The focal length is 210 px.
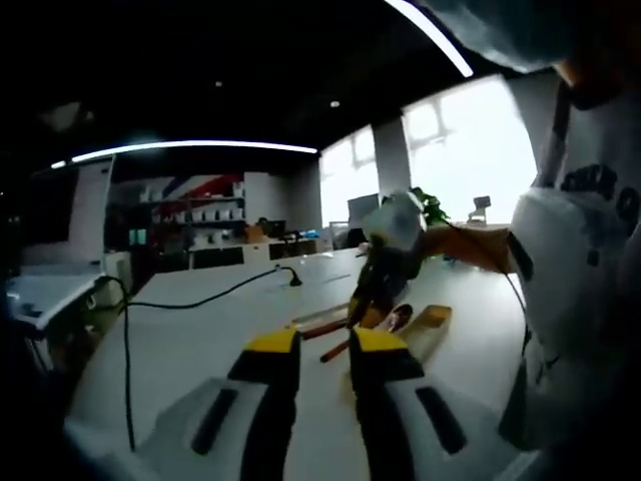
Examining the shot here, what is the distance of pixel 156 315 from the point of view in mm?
341

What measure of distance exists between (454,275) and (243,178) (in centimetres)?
546.1

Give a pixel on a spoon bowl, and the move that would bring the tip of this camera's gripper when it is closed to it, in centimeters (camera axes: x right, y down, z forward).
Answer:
(399,319), offset (12.8, 9.0, 20.7)

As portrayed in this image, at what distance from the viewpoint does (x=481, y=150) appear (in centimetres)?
185.3

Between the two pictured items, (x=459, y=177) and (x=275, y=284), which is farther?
(x=459, y=177)

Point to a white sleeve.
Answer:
(571, 291)

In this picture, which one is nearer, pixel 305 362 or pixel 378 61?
pixel 305 362

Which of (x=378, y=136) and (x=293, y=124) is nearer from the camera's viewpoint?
(x=378, y=136)

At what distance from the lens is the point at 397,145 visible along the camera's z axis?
2899mm

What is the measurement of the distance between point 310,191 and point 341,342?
4.940m

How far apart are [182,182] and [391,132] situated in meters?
4.781

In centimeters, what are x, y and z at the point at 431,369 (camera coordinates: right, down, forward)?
(12.5, 15.7, 19.3)

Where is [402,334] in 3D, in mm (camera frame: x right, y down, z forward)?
(111, 140, 271)

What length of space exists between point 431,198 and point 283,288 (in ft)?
2.627

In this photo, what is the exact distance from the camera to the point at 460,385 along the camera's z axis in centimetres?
14.9

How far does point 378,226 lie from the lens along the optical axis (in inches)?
10.20

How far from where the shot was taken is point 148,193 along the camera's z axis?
358.9 cm

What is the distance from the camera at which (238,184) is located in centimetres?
499.7

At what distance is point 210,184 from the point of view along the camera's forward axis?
461.4 cm
